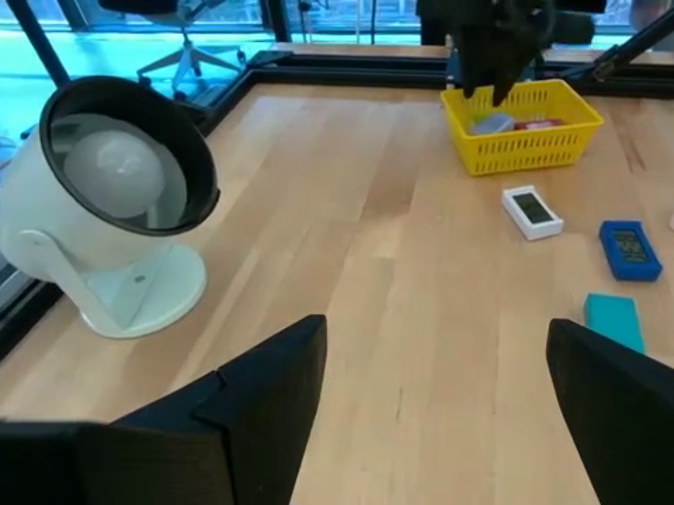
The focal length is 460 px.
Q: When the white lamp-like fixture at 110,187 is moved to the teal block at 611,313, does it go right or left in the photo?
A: right
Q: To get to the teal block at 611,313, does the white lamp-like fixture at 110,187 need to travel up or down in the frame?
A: down
